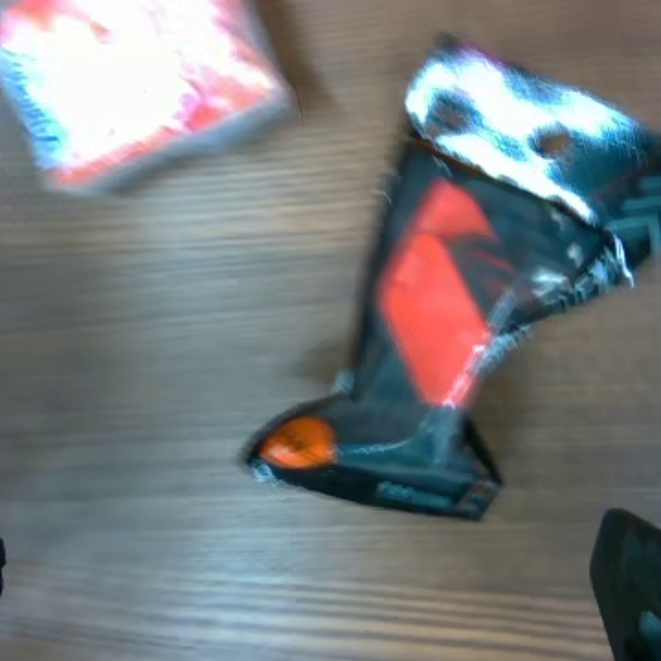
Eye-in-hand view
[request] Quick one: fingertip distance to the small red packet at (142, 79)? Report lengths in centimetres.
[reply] 12.8
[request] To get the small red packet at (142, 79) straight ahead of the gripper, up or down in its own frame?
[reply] up
